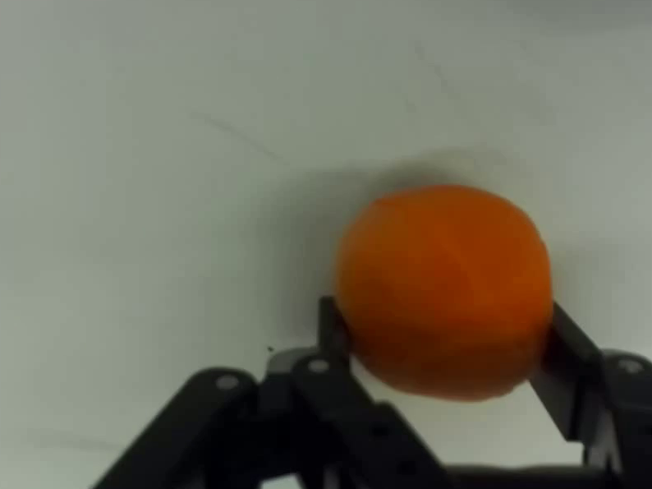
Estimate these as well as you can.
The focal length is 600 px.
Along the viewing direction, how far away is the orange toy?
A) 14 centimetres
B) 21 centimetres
A) 14 centimetres
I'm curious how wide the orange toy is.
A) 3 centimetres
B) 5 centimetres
B) 5 centimetres
